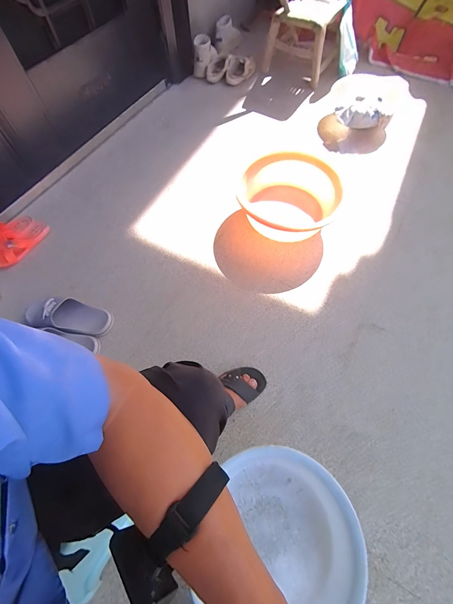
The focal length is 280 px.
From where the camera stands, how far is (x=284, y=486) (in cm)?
69.5

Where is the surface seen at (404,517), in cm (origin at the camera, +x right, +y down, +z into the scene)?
(44.2, 53.5, 69.2)

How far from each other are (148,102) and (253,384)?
60.05 inches

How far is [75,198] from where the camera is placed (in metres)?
1.169

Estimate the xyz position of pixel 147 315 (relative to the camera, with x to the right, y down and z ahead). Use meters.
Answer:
(-0.267, 0.046, 0.944)

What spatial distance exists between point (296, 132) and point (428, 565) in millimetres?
1624

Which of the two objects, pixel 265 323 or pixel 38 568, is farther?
pixel 265 323

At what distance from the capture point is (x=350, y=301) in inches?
38.13

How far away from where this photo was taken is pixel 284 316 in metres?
0.942

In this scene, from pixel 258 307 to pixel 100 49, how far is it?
1.246 m

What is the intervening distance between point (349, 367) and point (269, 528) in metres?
0.483

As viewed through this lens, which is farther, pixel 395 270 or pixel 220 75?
pixel 220 75

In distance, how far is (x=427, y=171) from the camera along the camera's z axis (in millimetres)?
1250

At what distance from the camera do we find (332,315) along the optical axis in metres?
0.942

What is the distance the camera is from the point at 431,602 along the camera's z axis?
62.5cm

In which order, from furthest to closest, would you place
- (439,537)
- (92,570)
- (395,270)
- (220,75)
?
(220,75), (395,270), (439,537), (92,570)

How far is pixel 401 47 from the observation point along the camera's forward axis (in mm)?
1698

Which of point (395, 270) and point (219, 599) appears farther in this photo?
point (395, 270)

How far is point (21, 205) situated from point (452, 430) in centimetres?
168.7

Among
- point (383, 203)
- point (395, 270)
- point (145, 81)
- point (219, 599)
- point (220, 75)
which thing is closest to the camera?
point (219, 599)

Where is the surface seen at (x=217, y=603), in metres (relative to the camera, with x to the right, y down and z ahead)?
(-0.007, 0.229, 0.212)

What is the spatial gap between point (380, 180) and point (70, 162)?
4.490 ft

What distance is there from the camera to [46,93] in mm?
1196
